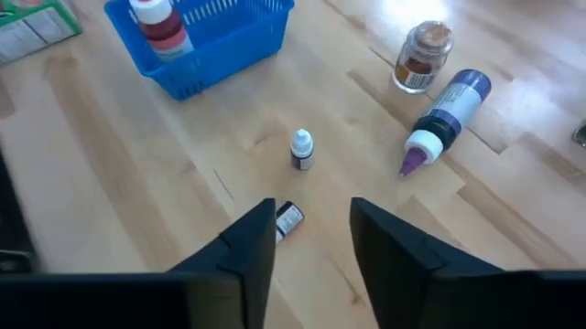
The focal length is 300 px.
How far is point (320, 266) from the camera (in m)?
0.227
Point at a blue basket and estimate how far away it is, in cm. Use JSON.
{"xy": [247, 26], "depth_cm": 26.5}
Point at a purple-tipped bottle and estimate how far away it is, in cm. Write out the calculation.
Pixel: (442, 122)
Edge pixels: (428, 112), (456, 136)
Size in the image = √((456 − 428)² + (136 − 112)²) = 37 px
Physical size ≈ 2.9 cm
Depth = focal length × physical size ÷ size in the image = 300 × 2.9 ÷ 37 = 23.5 cm
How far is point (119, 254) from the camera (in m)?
0.234
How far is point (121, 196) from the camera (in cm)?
25.7
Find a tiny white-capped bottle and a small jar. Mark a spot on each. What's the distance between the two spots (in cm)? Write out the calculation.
Tiny white-capped bottle: at (302, 141), depth ≈ 22.8 cm
Small jar: at (428, 45), depth ≈ 24.9 cm
Gap across the image ≈ 13.5 cm
Depth gap = 24.9 − 22.8 = 2.1 cm
Straight-line distance = √(gap across the image² + depth gap²) = √(13.5² + 2.1²) = 13.7 cm
